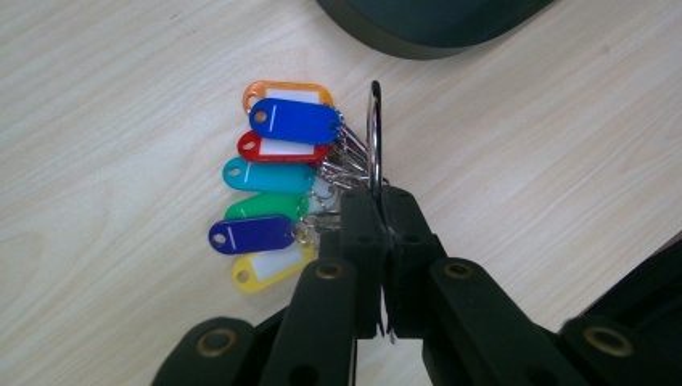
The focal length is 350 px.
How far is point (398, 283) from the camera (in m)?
0.080
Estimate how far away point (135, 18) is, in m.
0.171
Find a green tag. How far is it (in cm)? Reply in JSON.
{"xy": [269, 205], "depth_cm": 18.6}
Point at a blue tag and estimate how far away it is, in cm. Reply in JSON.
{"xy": [285, 119], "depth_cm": 16.1}
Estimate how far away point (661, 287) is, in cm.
31.3
